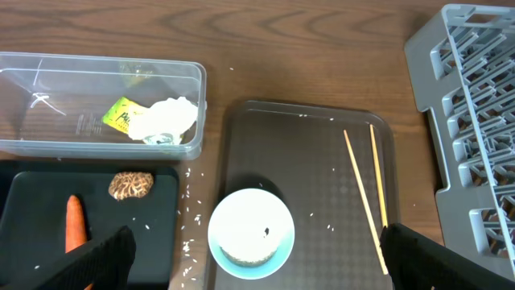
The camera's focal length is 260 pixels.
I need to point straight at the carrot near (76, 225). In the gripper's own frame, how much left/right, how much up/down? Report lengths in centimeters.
Left 26.0 centimeters, then down 19.1 centimeters.

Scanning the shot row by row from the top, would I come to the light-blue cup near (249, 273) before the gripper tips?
No.

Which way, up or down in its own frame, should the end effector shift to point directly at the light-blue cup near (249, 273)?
Down.

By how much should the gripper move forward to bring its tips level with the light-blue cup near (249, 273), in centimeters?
17.3 centimeters.

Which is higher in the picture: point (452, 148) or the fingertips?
Point (452, 148).

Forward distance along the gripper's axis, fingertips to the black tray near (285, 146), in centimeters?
33.5 centimeters.

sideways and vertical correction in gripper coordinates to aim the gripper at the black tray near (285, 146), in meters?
Right 0.044 meters, then down 0.129 meters.

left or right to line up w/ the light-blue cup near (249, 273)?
Left.

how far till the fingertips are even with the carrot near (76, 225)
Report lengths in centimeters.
20.8 centimeters.

